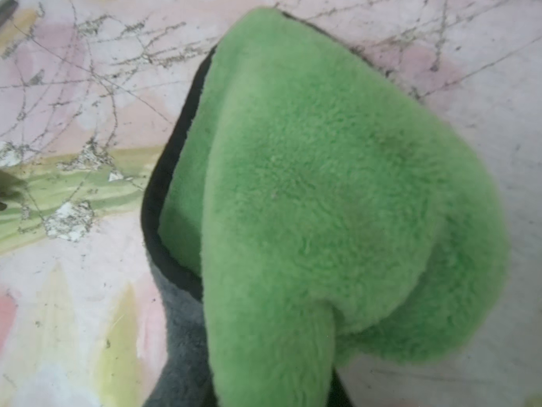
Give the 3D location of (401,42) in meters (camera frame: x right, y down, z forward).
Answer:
(0.053, -0.061, 0.104)

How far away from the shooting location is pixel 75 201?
12.6cm

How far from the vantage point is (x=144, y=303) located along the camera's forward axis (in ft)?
0.39

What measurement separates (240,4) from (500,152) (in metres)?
0.12

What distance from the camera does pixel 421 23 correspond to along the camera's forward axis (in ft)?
0.34

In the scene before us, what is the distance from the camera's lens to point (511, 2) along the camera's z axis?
3.85 inches

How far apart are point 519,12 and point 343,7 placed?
6.6 centimetres

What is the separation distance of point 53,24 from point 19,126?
0.05 metres

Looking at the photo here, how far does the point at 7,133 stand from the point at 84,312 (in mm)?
97

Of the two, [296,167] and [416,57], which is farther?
[416,57]

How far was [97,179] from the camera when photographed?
0.12 metres

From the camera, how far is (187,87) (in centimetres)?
11.9

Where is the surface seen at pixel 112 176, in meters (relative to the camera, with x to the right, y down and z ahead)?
(-0.075, -0.012, 0.123)

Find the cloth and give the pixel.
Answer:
(304, 182)

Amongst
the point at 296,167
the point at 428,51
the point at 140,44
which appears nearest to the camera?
the point at 296,167

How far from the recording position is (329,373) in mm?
70

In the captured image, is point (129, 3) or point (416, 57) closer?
point (416, 57)

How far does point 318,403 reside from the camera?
6.5 cm
